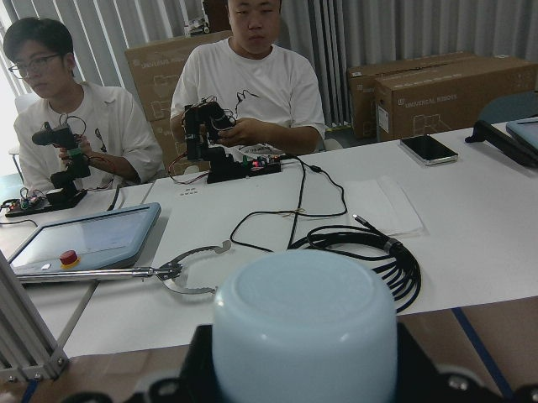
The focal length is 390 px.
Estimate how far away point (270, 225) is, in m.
0.80
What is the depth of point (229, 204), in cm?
90.5
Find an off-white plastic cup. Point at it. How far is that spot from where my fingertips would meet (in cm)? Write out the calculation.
Where the fingertips would meet: pixel (299, 342), depth ≈ 16.0 cm
Off-white plastic cup: pixel (305, 321), depth ≈ 10.6 cm
Forward = object depth − fingertip depth = 10.6 − 16.0 = -5.4 cm
Right of the fingertips ≈ -0.2 cm
Down from the fingertips ≈ -2.5 cm
Straight-line distance = √(forward² + right² + down²) = √((-5.4)² + (-0.2)² + (-2.5)²) = 6.0 cm
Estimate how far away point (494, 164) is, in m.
0.85
